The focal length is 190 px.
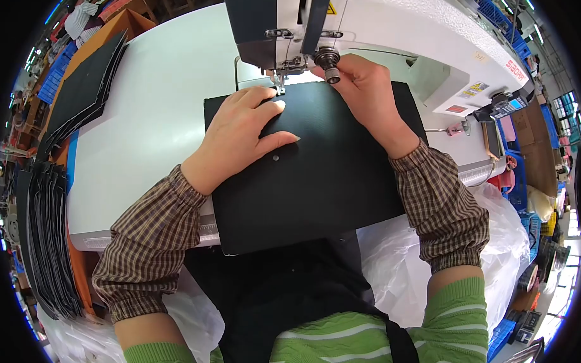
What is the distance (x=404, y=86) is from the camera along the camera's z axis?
0.287 m

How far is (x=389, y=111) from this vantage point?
18.5 cm

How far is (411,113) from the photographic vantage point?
0.283m

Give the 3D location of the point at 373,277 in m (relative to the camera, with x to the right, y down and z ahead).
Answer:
(0.234, 0.271, 0.466)

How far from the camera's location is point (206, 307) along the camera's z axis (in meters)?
0.598

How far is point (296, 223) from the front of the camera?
0.854 feet

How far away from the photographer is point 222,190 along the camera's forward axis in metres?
0.242

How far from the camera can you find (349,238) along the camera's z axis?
0.430m

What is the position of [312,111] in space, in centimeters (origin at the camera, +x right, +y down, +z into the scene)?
(3.3, -10.5, 27.5)

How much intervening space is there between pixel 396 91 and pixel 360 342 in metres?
0.404

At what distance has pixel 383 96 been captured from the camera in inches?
6.95

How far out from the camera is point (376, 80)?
0.558ft

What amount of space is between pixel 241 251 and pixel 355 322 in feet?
0.620

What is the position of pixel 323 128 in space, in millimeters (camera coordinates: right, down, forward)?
(49, -79, 276)

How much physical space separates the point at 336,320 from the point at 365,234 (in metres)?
0.407

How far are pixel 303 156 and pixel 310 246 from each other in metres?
0.233

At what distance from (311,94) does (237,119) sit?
13.8 centimetres
